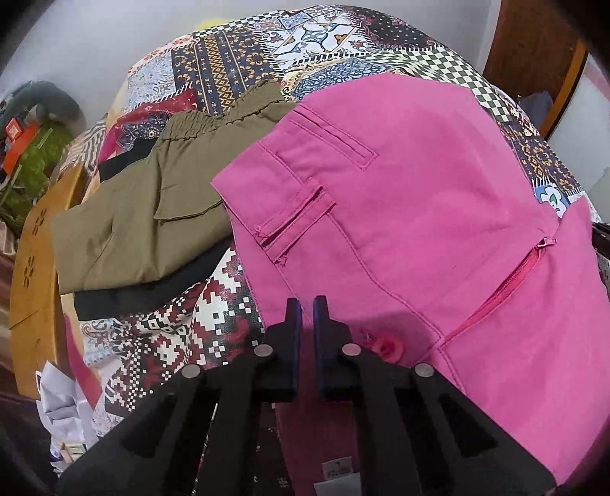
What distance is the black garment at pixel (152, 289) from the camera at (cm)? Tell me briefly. 17.2cm, roughly.
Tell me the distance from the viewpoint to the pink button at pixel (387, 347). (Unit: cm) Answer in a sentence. I'd say 8.3cm.
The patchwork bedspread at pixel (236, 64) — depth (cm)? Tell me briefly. Close to 32.2cm.
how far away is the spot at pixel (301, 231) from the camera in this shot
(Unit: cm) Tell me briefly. Roughly 11.6cm.
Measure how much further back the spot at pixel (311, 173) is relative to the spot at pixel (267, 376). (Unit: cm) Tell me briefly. Roughly 5.7cm.
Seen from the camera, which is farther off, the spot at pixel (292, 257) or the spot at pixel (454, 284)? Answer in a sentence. The spot at pixel (292, 257) is further.
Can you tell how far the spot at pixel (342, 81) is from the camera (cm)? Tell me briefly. Depth: 20.7cm.
